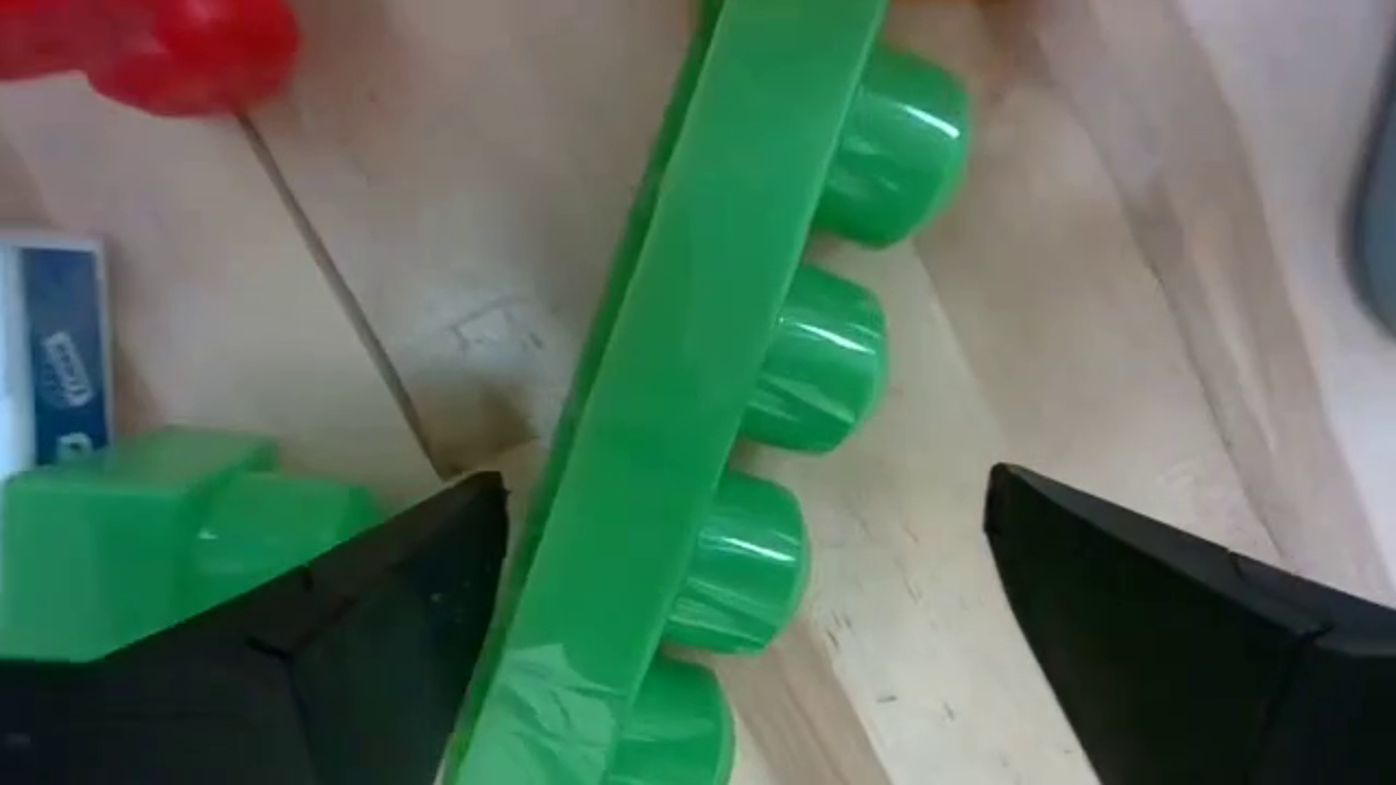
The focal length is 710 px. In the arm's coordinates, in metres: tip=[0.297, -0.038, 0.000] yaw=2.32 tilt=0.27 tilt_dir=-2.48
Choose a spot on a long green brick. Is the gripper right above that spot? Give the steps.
Long green brick: at (699, 415)
Where the gripper would land: (761, 510)
Error right in the picture ~ -0.011 m
Error up in the picture ~ 0.017 m
Picture right, in the arm's axes = (cos(yaw), sin(yaw)) = (cos(2.32), sin(2.32)) = (-0.681, 0.732)
Picture up, in the arm's axes = (-sin(yaw), cos(yaw)) = (-0.732, -0.681)
Move = error right * picture right + error up * picture up = -0.011 * (-0.681, 0.732) + 0.017 * (-0.732, -0.681) = (-0.005, -0.020) m
New position = tip + move = (0.297, -0.038) + (-0.005, -0.020) = (0.292, -0.058) m
Distance to move = sqrt((-0.005)**2 + (-0.020)**2) = 0.021 m
Lined up (within 0.02 m)? 0.021 >= 0.02, so no
